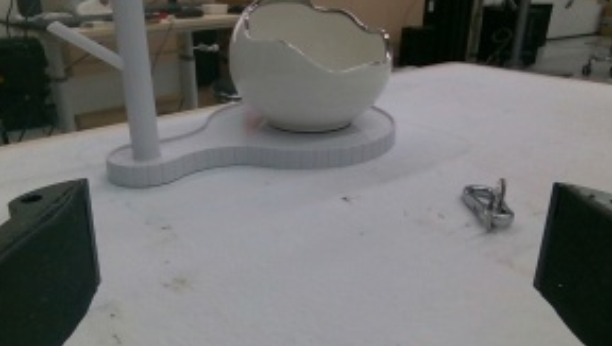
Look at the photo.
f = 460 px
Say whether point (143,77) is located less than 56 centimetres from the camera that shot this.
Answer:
yep
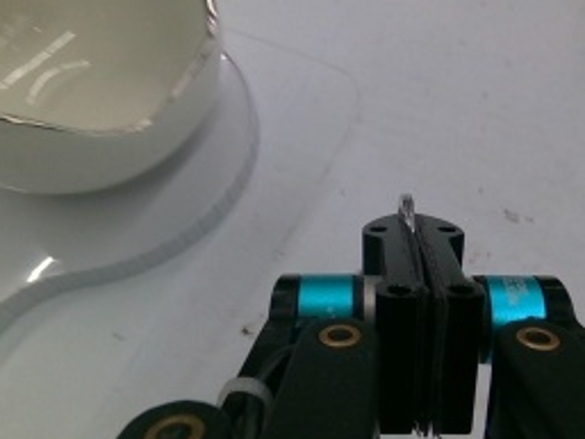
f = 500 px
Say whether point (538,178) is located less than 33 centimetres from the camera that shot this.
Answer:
yep
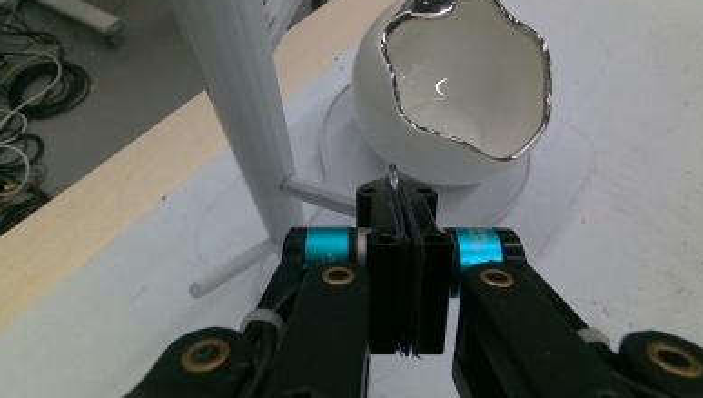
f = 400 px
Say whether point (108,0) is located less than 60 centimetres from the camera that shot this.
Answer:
nope
